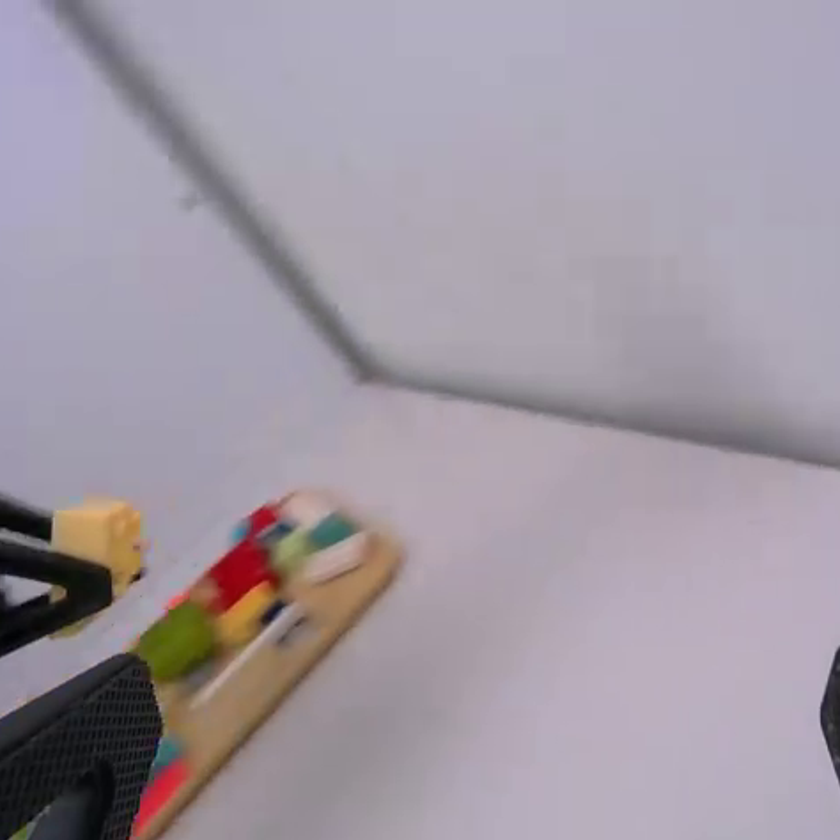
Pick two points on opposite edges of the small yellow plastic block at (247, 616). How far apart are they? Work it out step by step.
True size ≈ 6.3 cm
Edges: (218, 640), (275, 594)
Apparent size = sqrt((275 - 218)^2 + (640 - 594)^2) = 73 px
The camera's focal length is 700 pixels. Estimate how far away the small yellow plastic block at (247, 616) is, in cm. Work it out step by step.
Depth = focal length * true size / apparent size = 700 * 6.3 / 73 = 60.4 cm
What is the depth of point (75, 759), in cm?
7.7
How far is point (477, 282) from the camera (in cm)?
54.5
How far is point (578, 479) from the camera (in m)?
0.538
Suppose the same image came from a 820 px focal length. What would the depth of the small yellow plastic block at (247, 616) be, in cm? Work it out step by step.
Depth = focal length * true size / apparent size = 820 * 6.3 / 73 = 70.8 cm
